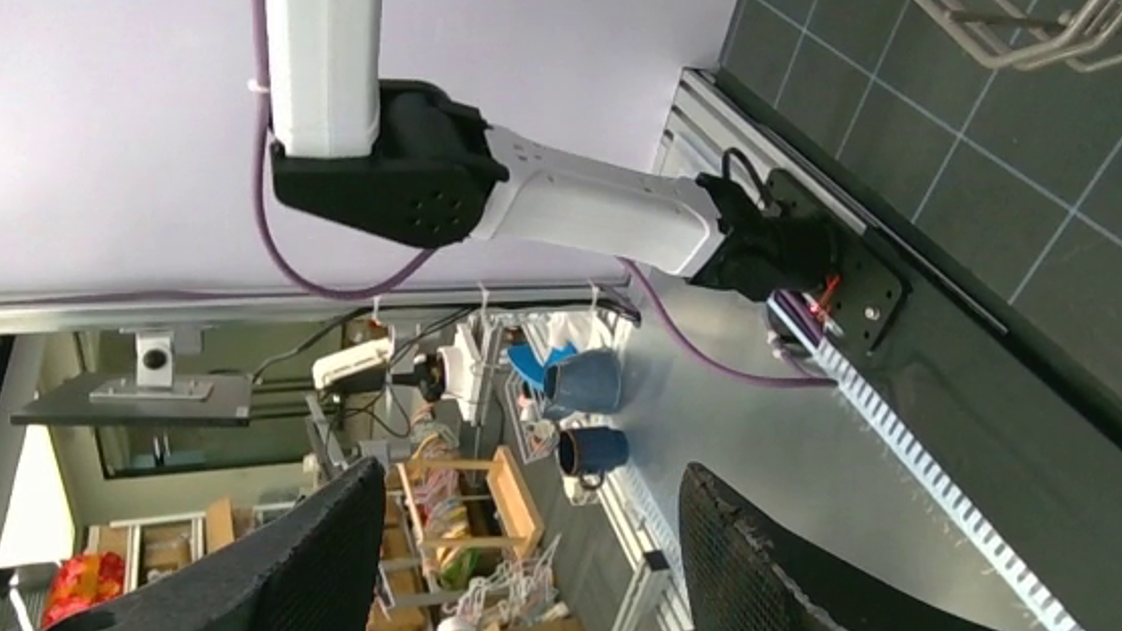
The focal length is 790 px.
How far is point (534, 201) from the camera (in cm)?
51.2
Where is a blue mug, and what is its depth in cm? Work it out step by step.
Pixel: (591, 452)
Edge pixels: (558, 459), (627, 459)
Apparent size = 627 - 558 = 69 px
Actual size ≈ 9.2 cm
Depth = focal length × actual size / apparent size = 790 × 9.2 / 69 = 105.3 cm
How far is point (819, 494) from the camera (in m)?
0.718
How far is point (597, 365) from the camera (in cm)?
106.9
